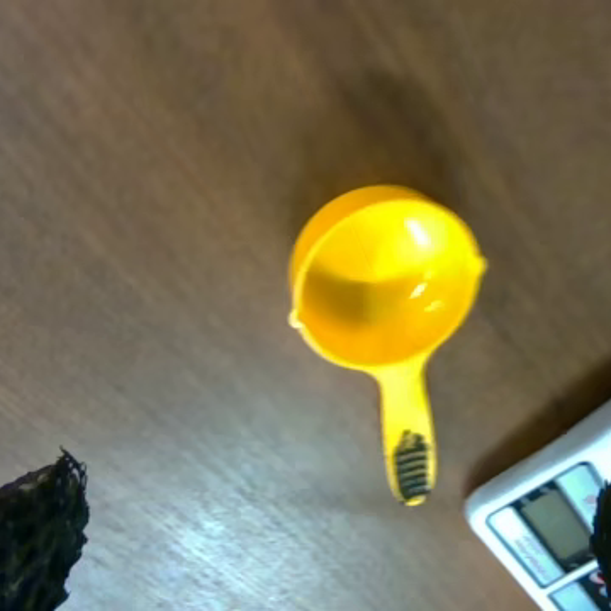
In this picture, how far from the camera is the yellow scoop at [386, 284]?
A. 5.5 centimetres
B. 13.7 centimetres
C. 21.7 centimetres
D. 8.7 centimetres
C. 21.7 centimetres
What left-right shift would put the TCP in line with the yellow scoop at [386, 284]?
1.4 centimetres to the right
